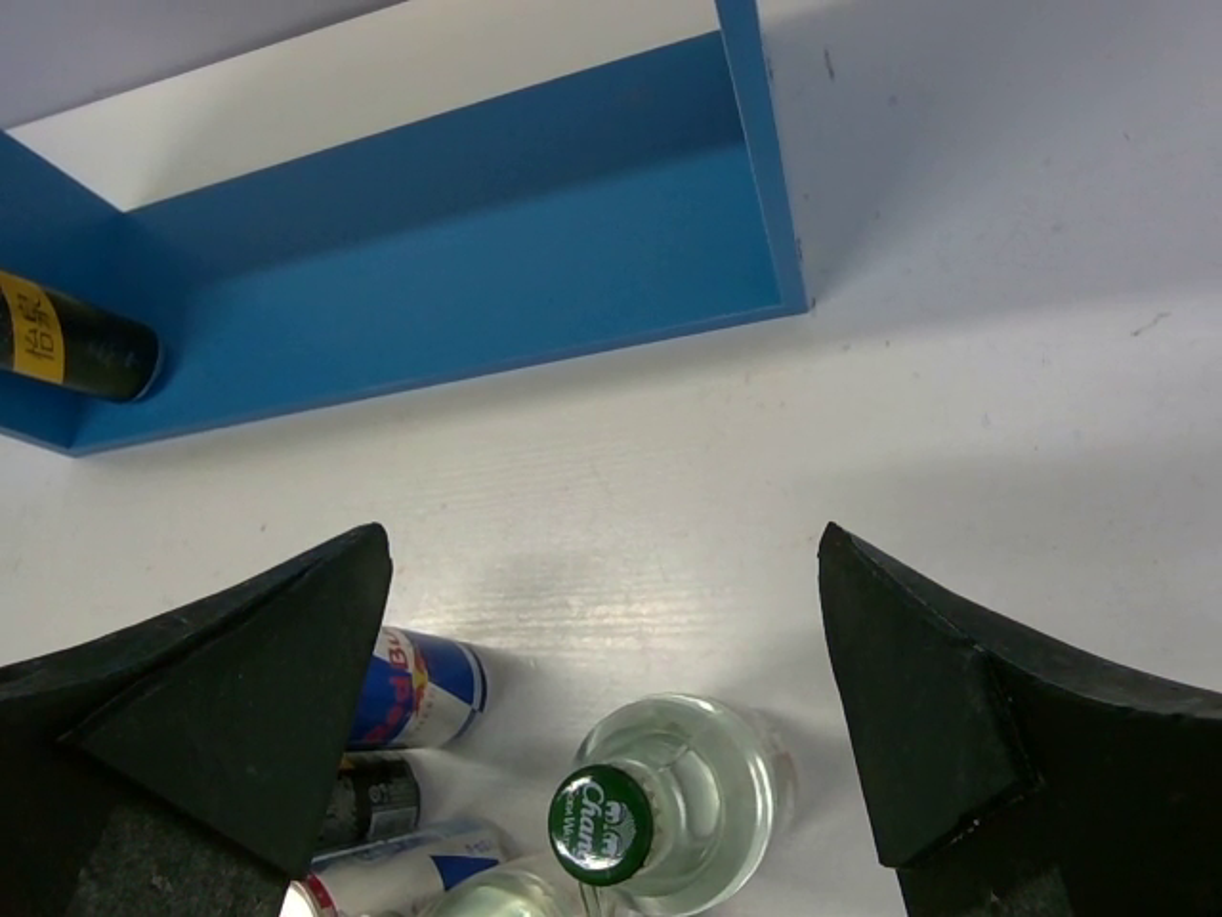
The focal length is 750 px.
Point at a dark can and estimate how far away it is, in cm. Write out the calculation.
Location: (79, 344)
Opposite edges: (55, 385), (85, 303)
Span in pixels = sqrt((85 - 55)^2 + (385 - 303)^2) = 87 px
Real span: about 5.4 cm
Depth = focal length * real span / span in pixels = 750 * 5.4 / 87 = 46.6 cm
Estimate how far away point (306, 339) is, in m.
0.479
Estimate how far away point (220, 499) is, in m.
0.468
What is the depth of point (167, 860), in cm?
8.1
